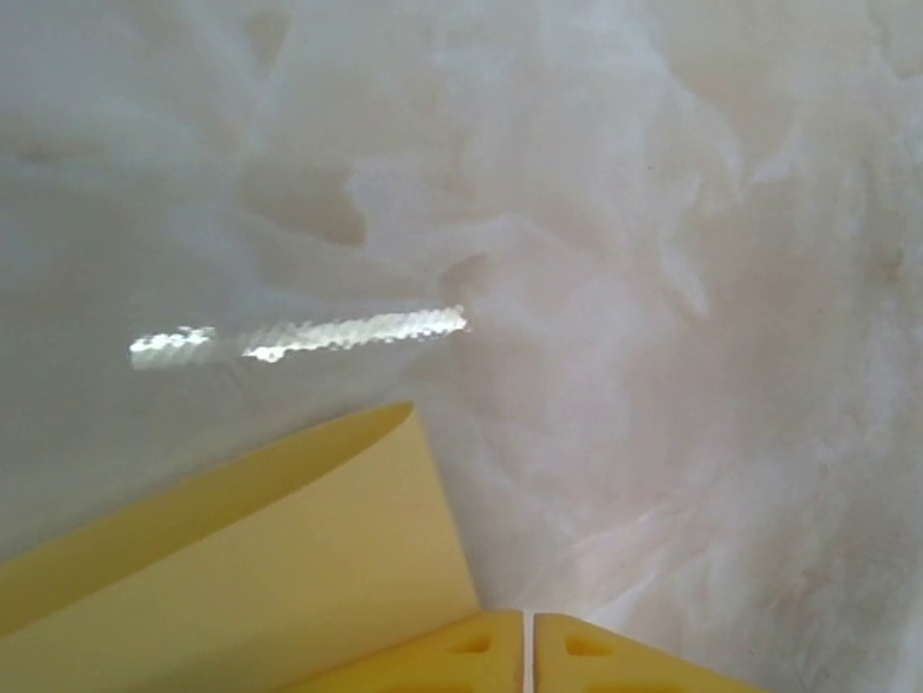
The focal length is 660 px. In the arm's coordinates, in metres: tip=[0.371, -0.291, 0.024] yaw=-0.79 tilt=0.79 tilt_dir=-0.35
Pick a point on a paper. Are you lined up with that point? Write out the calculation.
Paper: pixel (304, 556)
Spot straight below the gripper: (497, 623)
Gap right in the image: about -0.033 m
Gap up in the image: about 0.021 m
Image right, in the arm's axes = (cos(yaw), sin(yaw)) = (cos(-0.79), sin(-0.79)) = (0.704, -0.710)
Image up, in the arm's axes = (-sin(yaw), cos(yaw)) = (0.710, 0.704)
Move = gap right * image right + gap up * image up = -0.033 * (0.704, -0.710) + 0.021 * (0.710, 0.704) = (-0.008, 0.038) m
New position = tip + move = (0.371, -0.291) + (-0.008, 0.038) = (0.363, -0.253) m
Length of the move = sqrt((-0.008)^2 + 0.038^2) = 0.039 m
Lined up (within 0.02 m)? 0.039 >= 0.02, so no
